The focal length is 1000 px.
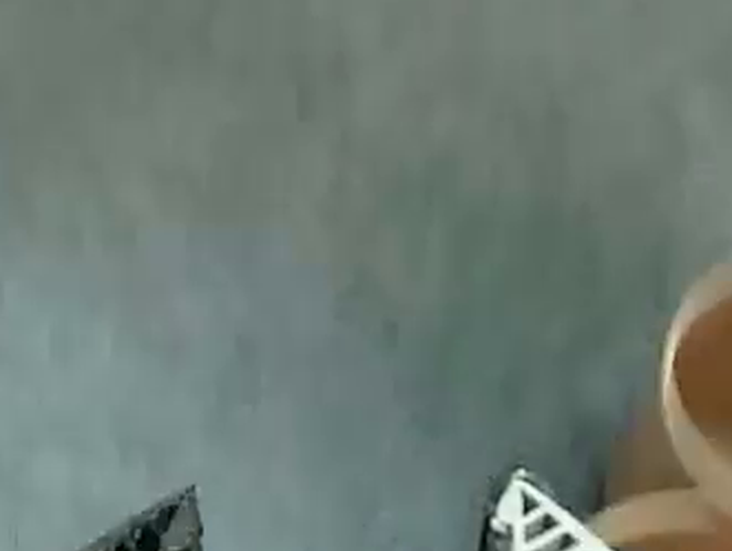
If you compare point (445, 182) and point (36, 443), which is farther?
point (445, 182)

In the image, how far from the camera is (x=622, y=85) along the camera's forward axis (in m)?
0.36

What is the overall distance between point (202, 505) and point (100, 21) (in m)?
0.17

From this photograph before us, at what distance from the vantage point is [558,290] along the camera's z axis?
329 millimetres

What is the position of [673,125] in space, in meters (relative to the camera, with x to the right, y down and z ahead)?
(0.101, -0.049, 0.354)

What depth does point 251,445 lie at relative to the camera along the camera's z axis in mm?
302

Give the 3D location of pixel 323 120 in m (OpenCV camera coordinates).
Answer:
(-0.014, -0.052, 0.342)

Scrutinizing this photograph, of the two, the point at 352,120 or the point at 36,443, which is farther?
the point at 352,120

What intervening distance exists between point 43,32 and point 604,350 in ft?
0.71

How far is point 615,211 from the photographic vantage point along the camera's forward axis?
0.34m

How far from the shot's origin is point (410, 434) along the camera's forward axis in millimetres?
308

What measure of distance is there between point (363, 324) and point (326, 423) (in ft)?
0.11

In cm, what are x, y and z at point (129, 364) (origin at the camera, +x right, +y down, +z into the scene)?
(-7.4, 2.7, 30.7)

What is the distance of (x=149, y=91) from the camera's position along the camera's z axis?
34.0cm

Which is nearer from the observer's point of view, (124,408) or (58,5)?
(124,408)

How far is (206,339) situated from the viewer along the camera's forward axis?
12.27 inches

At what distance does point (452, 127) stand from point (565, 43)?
51mm

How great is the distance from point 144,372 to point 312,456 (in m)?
0.06

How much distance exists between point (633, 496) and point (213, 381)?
12.7 centimetres

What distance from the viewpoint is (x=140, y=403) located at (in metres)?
0.30

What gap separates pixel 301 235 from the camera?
1.072ft
